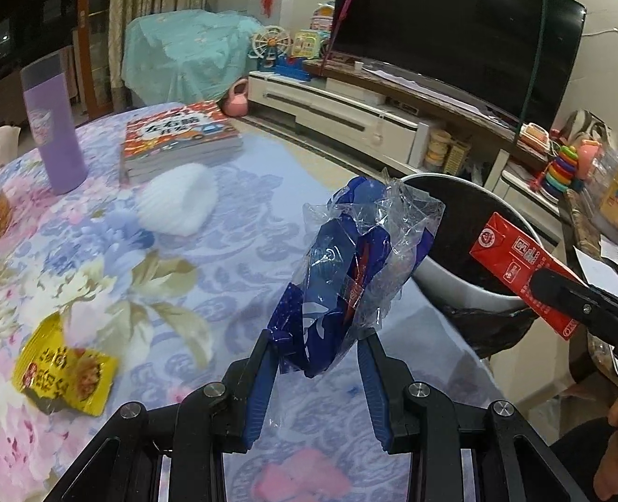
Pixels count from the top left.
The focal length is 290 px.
Query: Let me know the depth of the point at (273, 114).
Result: 167.4 cm
Query: I'm trying to tell which is farther from the camera, the point at (315, 366) or the point at (157, 96).
Result: the point at (157, 96)
Query: How far does the point at (316, 298) lie from the point of view of this shot?
Result: 10.0 cm
Query: Figure out whether the point at (206, 379) or the point at (534, 132) is nearer the camera.
Result: the point at (206, 379)
Query: Straight-line distance, the point at (273, 114) to the point at (534, 132)?
Result: 145.5 cm
